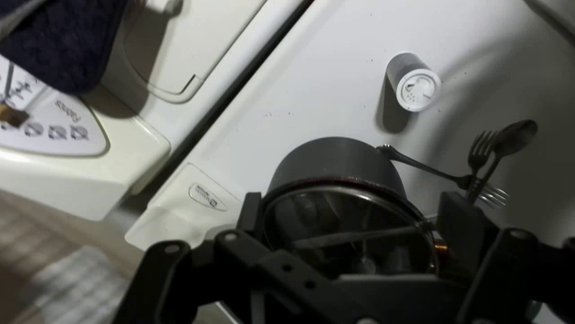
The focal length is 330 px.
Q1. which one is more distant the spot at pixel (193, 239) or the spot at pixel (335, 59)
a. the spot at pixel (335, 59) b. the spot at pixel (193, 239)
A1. b. the spot at pixel (193, 239)

